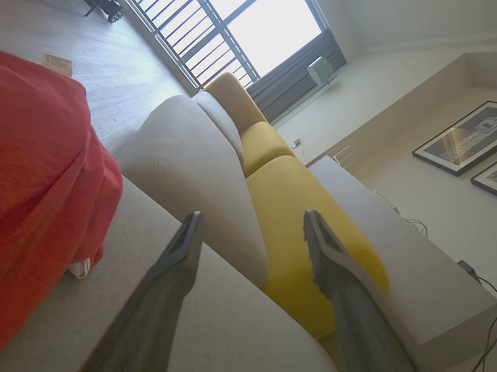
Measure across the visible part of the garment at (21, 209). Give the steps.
True size: about 20.6 cm
Edge pixels: (21, 58), (21, 325)
Apparent size = 325 - 58 = 267 px
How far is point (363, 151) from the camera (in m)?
1.90
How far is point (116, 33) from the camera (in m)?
2.03
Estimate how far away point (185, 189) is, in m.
0.69
